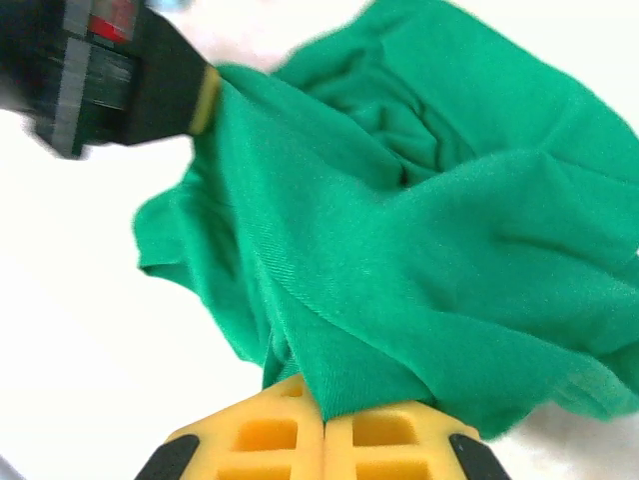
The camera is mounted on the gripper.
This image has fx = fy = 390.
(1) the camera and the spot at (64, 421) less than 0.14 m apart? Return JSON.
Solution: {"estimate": false}
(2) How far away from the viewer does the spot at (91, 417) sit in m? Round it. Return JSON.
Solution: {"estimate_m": 0.27}
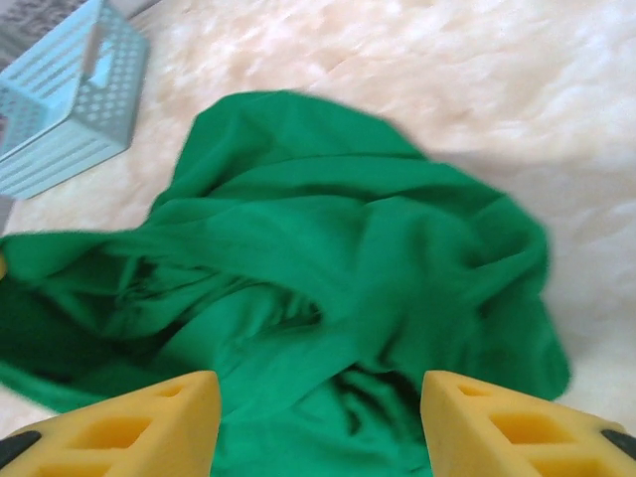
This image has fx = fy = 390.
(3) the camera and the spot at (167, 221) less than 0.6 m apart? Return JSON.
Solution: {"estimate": true}
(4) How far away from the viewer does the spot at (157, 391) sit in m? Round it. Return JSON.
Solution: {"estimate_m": 0.08}
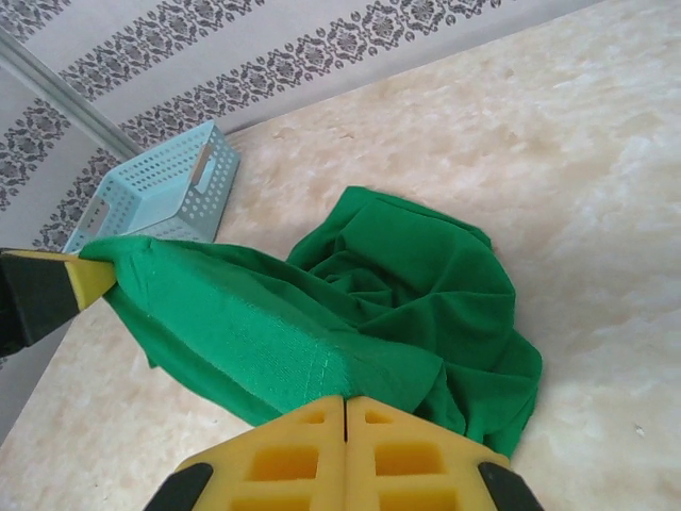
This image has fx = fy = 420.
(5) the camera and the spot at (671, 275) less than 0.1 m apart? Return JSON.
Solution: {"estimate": false}
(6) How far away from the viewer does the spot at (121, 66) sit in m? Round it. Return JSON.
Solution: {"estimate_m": 0.75}
